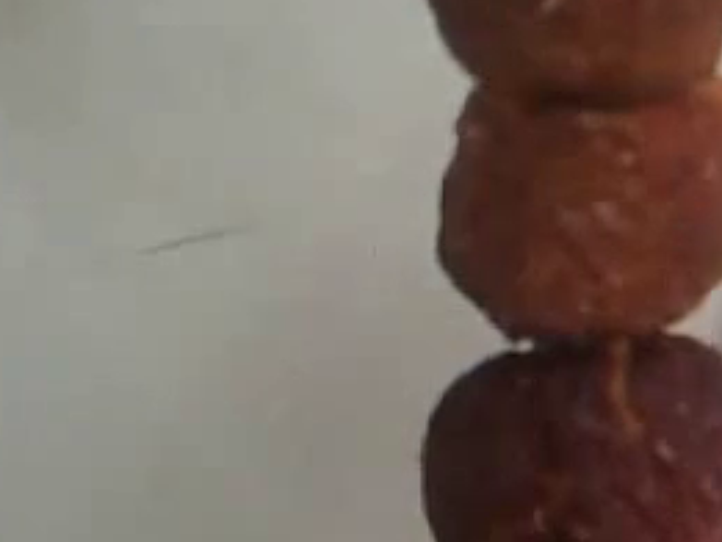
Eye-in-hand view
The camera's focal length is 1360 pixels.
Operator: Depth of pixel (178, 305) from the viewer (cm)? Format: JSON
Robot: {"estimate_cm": 48.5}
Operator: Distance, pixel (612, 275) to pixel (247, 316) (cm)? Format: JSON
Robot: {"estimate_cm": 35.8}
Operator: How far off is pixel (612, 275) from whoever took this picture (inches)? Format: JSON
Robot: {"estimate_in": 3.9}
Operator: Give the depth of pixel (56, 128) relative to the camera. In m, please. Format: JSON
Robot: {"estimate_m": 0.629}
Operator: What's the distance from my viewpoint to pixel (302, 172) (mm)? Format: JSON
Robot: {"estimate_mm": 477}
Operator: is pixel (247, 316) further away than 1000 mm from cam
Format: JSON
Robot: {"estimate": false}
